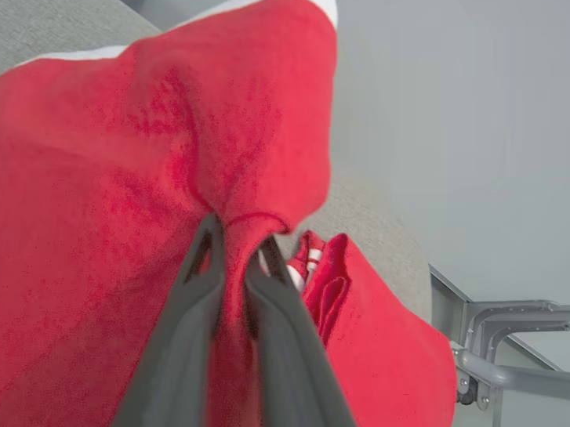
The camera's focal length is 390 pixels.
**Question:** Not the pixel distance, the real one: how far is the surface at x=411, y=395 from the surface at x=232, y=77? Report lengths in centimetres. Roughly is fine.
**Answer:** 27 cm

**Question:** Give an estimate of the distance between the surface at x=515, y=210 and the surface at x=523, y=284. Report lengths in centimetres. Roughly is fine.
**Answer:** 29 cm

**Question:** Which lies at a shorter distance from the camera: the surface at x=232, y=77 or the surface at x=411, y=395?
**Answer:** the surface at x=232, y=77

**Question:** Is the surface at x=515, y=210 nearer the camera than the surface at x=339, y=225 is?
**Answer:** no

**Question:** distance camera the surface at x=523, y=284
Report lengths in centimetres. Roughly is fine.
**Answer:** 93 cm

**Question:** depth from camera for the surface at x=439, y=133
Report lengths in centimetres. Roughly is fine.
**Answer:** 62 cm

